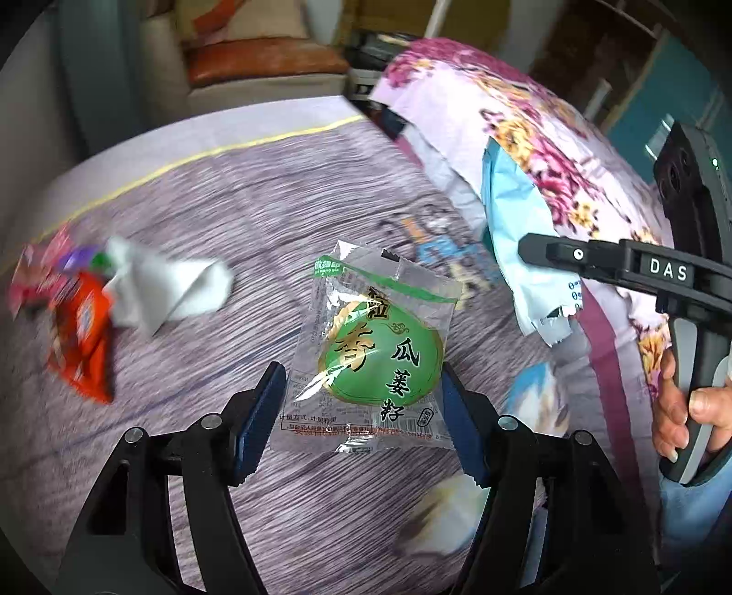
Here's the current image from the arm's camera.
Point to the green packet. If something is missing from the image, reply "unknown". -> x=371, y=353
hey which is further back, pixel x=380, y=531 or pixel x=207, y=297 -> Pixel x=207, y=297
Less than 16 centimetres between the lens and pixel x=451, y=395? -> Yes
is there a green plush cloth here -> No
